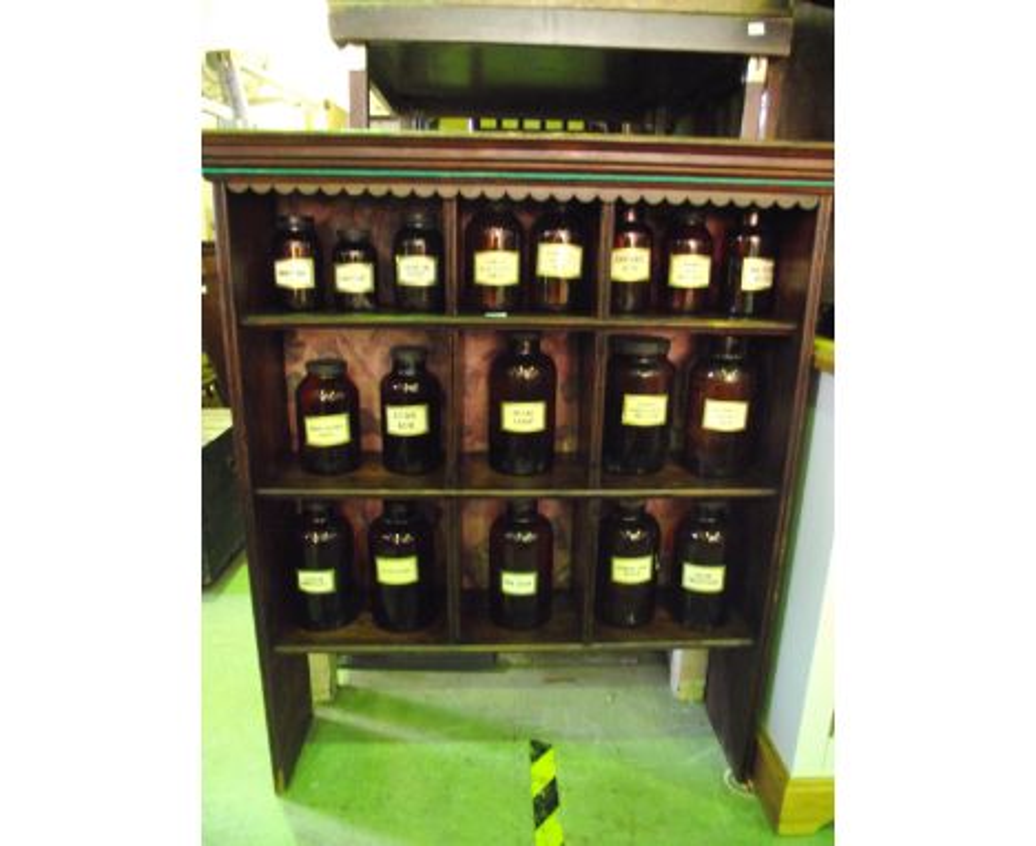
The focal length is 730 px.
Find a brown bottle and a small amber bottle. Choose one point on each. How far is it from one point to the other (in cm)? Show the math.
Brown bottle: at (720, 410), depth ≈ 117.8 cm
Small amber bottle: at (521, 408), depth ≈ 117.1 cm
Difference across the image ≈ 31.9 cm
Depth difference = 117.8 - 117.1 = 0.7 cm
Distance = √(difference across the image² + depth difference²) = √(31.9² + 0.7²) = 31.9 cm
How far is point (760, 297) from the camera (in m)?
1.148
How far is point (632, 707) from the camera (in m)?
1.485
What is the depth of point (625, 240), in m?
1.129
